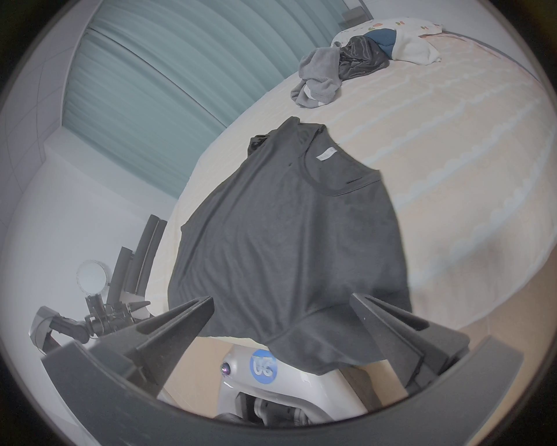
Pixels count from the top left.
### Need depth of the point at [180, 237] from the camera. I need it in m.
Close to 0.552 metres.

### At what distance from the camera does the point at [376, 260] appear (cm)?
Roughly 12.4 centimetres from the viewpoint.

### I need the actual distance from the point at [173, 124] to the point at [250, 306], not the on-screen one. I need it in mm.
Estimated: 2043 millimetres.

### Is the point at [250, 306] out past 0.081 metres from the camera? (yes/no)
Yes

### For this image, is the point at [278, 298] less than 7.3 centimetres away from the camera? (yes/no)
No

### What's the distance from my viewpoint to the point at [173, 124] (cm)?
It's 131.5 centimetres away.

